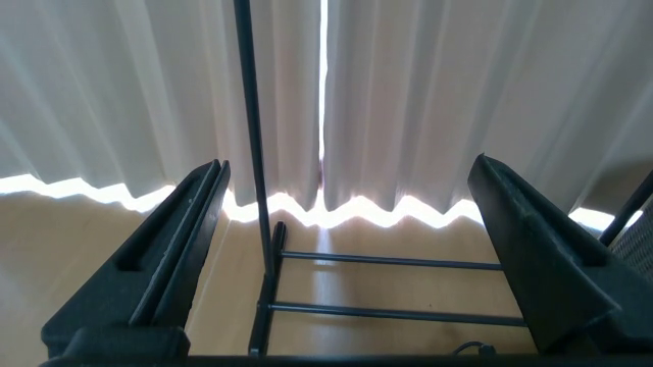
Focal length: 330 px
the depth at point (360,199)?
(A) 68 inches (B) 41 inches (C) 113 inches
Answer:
B
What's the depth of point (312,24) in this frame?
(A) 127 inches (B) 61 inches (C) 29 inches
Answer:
C
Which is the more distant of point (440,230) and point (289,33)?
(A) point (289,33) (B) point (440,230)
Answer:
B
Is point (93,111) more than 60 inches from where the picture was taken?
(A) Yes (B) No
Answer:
B
